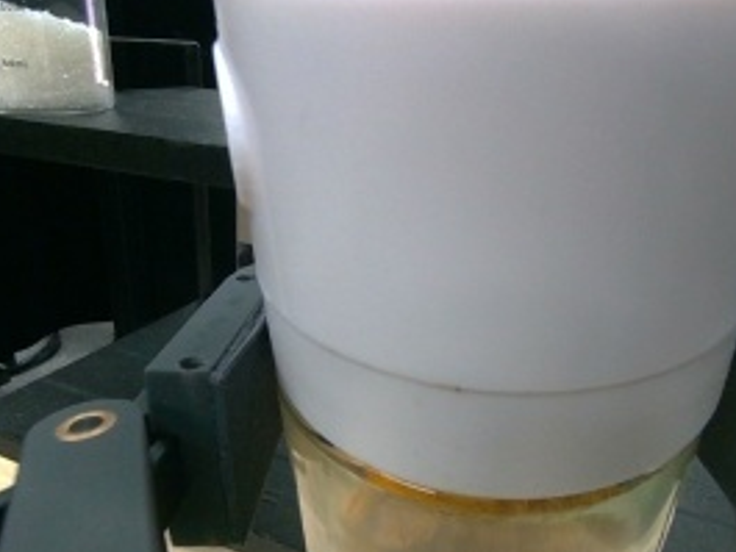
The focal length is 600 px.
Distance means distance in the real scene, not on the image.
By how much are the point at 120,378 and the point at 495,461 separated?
34.3 cm

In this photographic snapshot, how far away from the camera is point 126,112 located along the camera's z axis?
29.3 cm

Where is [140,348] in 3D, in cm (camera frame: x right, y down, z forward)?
(-14.4, 4.6, 40.0)

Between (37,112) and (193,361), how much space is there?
23.8 cm

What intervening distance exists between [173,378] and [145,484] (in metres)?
0.014

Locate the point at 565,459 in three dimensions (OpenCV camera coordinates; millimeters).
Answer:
(21, 19, 61)

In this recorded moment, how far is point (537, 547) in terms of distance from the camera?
67 mm

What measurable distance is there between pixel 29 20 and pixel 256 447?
9.44 inches

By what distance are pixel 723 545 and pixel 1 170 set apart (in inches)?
59.72

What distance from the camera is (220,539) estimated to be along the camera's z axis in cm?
7.9

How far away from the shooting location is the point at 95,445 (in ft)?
0.220

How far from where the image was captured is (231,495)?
77mm

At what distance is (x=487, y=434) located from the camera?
60 mm

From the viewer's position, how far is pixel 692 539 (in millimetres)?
261

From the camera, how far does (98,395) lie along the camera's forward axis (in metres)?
0.349

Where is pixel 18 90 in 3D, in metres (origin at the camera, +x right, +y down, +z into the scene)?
(-0.143, -0.077, 0.258)

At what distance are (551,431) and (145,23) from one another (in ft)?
5.164

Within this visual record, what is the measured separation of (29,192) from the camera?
1.453m
